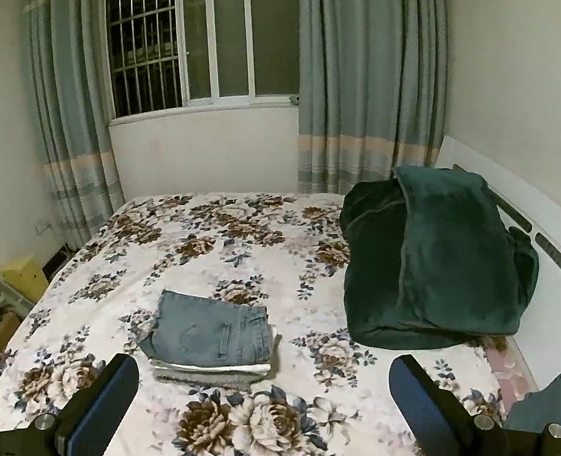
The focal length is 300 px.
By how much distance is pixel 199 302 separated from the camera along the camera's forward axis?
800 mm

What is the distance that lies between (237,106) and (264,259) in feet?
3.351

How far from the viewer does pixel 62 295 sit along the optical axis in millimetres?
992

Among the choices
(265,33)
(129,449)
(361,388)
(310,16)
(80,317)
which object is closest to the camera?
(129,449)

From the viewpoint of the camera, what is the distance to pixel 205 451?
1.763 feet

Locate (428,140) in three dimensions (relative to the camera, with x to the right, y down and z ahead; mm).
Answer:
(906, -562, 1655)

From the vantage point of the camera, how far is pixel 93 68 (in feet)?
4.938

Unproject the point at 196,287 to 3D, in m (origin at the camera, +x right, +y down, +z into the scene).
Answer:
(-0.304, 0.213, 1.050)

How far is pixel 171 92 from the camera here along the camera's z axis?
74.36 inches

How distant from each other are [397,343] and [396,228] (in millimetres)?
374

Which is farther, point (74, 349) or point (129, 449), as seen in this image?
point (74, 349)

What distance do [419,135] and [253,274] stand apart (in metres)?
1.312

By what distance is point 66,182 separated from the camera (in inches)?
71.73

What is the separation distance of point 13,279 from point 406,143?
2608 millimetres

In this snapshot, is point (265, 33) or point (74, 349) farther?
point (265, 33)

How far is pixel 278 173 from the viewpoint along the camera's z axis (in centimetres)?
190.3

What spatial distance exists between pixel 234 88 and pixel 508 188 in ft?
5.356

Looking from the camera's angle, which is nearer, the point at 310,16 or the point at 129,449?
the point at 129,449

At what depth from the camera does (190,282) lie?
1.078m

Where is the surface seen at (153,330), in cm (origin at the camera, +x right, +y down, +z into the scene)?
(-32.3, 25.5, 68.7)

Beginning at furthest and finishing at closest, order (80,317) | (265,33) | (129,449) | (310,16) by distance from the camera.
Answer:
(265,33), (310,16), (80,317), (129,449)

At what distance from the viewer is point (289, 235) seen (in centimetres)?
135.6

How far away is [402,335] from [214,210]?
113.1 centimetres
